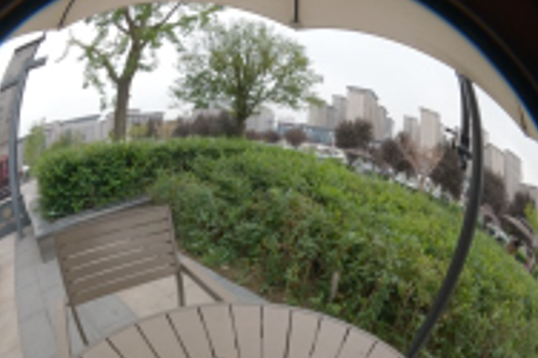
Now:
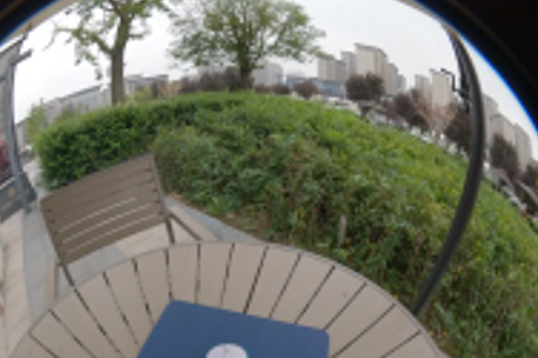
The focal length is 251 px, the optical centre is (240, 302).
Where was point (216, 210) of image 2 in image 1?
[211, 261]
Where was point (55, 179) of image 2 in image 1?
[53, 208]
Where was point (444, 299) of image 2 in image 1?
[431, 345]
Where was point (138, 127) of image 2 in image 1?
[138, 167]
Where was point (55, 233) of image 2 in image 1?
[67, 271]
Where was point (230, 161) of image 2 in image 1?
[227, 213]
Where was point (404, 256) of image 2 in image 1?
[393, 308]
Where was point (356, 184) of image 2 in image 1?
[350, 242]
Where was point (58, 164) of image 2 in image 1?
[57, 194]
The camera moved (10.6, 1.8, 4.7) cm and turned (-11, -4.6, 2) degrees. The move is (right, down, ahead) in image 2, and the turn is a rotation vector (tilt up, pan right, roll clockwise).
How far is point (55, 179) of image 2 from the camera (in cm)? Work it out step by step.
Match in image 1: (53, 208)
Lens distortion: too large to triangulate
Depth by eye ≈ 206.1 cm
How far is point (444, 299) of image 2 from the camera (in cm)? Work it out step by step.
Match in image 1: (431, 345)
Lens distortion: too large to triangulate
Depth by eye ≈ 105.0 cm
